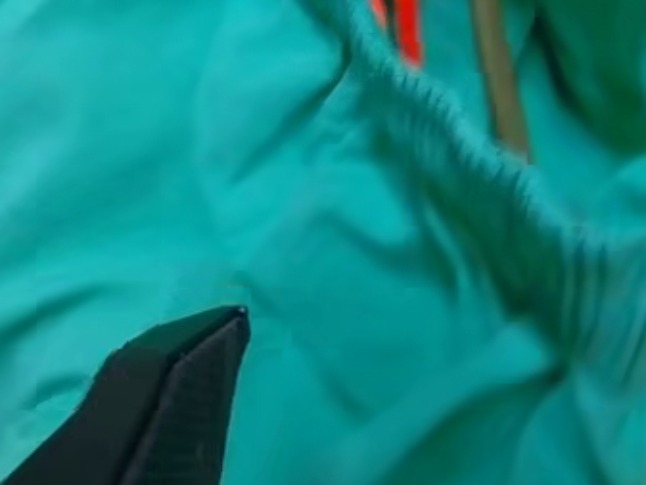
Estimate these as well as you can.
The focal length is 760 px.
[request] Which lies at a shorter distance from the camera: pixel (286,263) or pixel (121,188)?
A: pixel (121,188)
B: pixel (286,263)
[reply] B
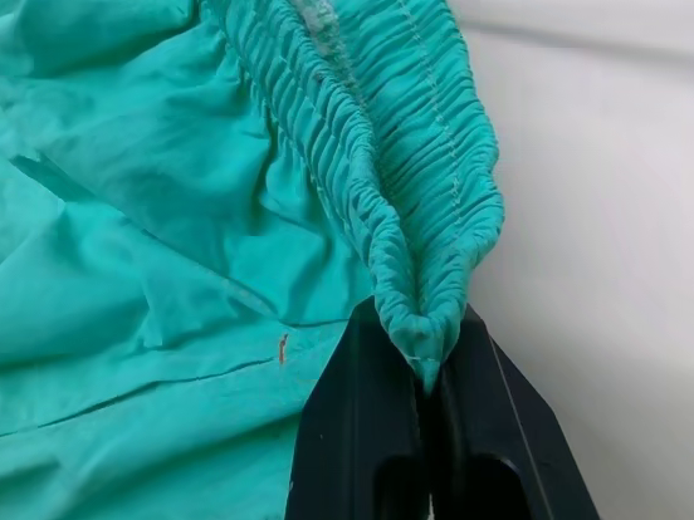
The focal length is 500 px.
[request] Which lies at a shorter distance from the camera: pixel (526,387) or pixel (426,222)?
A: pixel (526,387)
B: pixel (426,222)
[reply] A
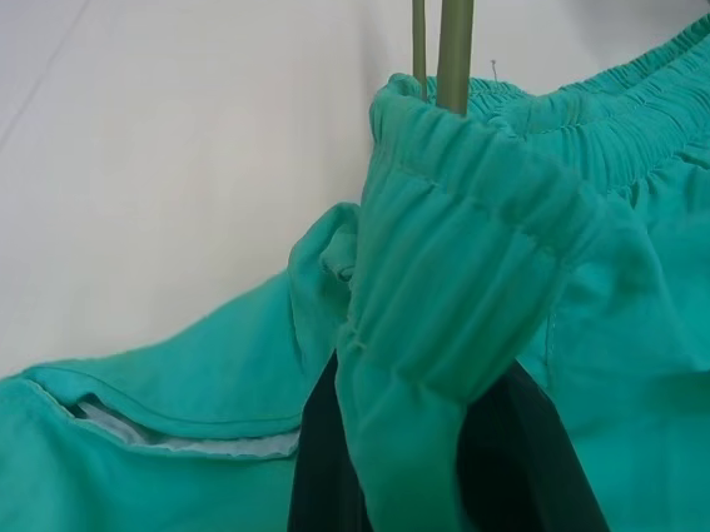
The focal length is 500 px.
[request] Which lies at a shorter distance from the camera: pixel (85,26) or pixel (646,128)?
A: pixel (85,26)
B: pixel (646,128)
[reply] B
